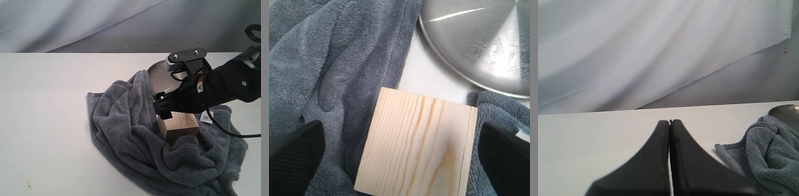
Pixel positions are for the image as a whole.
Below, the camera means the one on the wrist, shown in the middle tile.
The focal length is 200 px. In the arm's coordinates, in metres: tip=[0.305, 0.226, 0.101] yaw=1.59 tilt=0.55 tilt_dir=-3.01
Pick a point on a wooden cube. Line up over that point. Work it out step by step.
Wooden cube: at (419, 146)
Going straight down, the gripper lands at: (403, 142)
Gap right in the image ≈ 0.012 m
Gap up in the image ≈ -0.002 m
Image right, in the arm's axes = (cos(yaw), sin(yaw)) = (cos(1.59), sin(1.59)) = (-0.019, 1.000)
Image up, in the arm's axes = (-sin(yaw), cos(yaw)) = (-1.000, -0.019)
Move = gap right × image right + gap up × image up = 0.012 × (-0.019, 1.000) + (-0.002) × (-1.000, -0.019) = (0.002, 0.012) m
New position = tip + move = (0.305, 0.226) + (0.002, 0.012) = (0.307, 0.238) m
Length of the move = √(0.002² + 0.012²) = 0.012 m
Lined up to begin with (within 0.02 m)? 0.012 < 0.02, so yes
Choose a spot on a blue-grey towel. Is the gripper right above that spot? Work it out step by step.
Blue-grey towel: at (351, 61)
Going straight down, the gripper lands at: (403, 142)
Gap right in the image ≈ -0.063 m
Gap up in the image ≈ 0.086 m
Image right, in the arm's axes = (cos(yaw), sin(yaw)) = (cos(1.59), sin(1.59)) = (-0.019, 1.000)
Image up, in the arm's axes = (-sin(yaw), cos(yaw)) = (-1.000, -0.019)
Move = gap right × image right + gap up × image up = -0.063 × (-0.019, 1.000) + 0.086 × (-1.000, -0.019) = (-0.085, -0.065) m
New position = tip + move = (0.305, 0.226) + (-0.085, -0.065) = (0.220, 0.161) m
Length of the move = √((-0.085)² + (-0.065)²) = 0.107 m
Lined up (within 0.02 m)? 0.107 ≥ 0.02, so no
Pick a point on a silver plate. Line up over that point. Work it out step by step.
Silver plate: at (477, 41)
Going straight down, the gripper lands at: (403, 142)
Gap right in the image ≈ 0.089 m
Gap up in the image ≈ 0.121 m
Image right, in the arm's axes = (cos(yaw), sin(yaw)) = (cos(1.59), sin(1.59)) = (-0.019, 1.000)
Image up, in the arm's axes = (-sin(yaw), cos(yaw)) = (-1.000, -0.019)
Move = gap right × image right + gap up × image up = 0.089 × (-0.019, 1.000) + 0.121 × (-1.000, -0.019) = (-0.123, 0.087) m
New position = tip + move = (0.305, 0.226) + (-0.123, 0.087) = (0.182, 0.313) m
Length of the move = √((-0.123)² + 0.087²) = 0.151 m
Lined up to begin with (within 0.02 m)? 0.151 ≥ 0.02, so no
